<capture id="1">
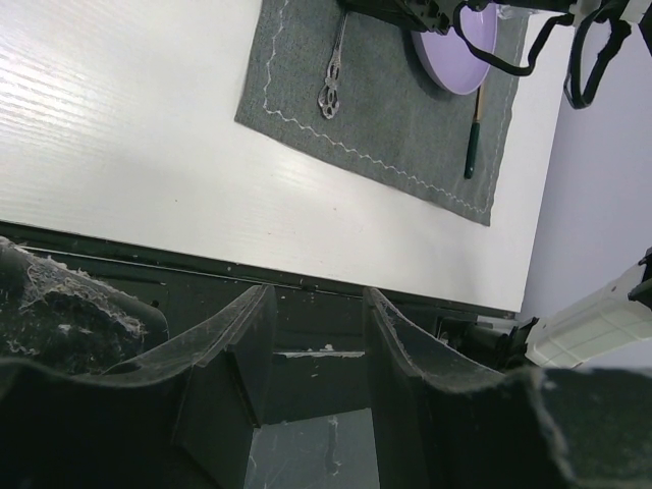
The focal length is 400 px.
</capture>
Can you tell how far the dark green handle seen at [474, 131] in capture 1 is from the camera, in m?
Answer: 0.578 meters
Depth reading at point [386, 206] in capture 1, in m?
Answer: 0.464 meters
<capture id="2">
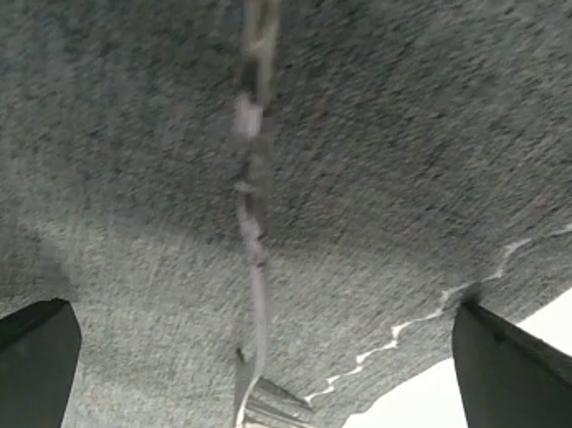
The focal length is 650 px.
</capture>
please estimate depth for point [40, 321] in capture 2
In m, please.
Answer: 0.129 meters
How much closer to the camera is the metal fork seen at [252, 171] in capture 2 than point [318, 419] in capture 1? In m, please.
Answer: 0.321 meters
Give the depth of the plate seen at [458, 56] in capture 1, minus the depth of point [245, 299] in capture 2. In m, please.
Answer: 0.366 meters
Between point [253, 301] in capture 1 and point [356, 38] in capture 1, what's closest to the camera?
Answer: point [253, 301] in capture 1
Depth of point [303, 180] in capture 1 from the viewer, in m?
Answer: 0.370 meters
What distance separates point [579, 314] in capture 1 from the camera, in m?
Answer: 0.438 meters
